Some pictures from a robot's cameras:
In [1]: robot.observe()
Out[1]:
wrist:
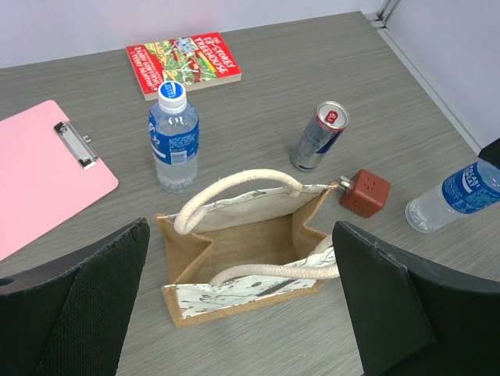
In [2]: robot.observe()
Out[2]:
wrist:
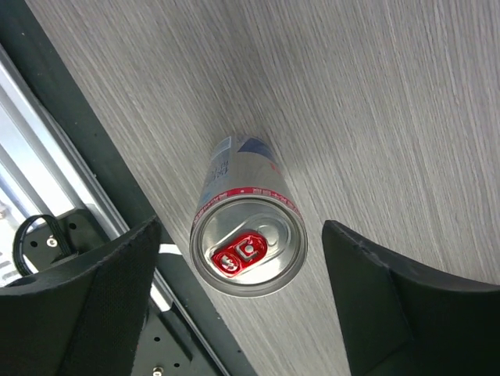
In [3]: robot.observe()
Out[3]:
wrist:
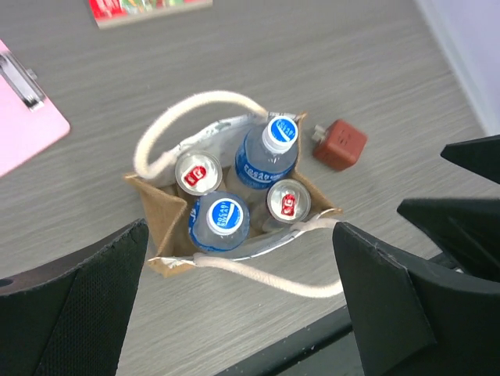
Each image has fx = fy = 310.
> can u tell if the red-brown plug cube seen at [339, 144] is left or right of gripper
right
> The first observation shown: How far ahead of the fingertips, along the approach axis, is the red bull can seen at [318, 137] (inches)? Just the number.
11.0
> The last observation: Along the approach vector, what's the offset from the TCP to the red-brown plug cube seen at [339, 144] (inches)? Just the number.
10.5
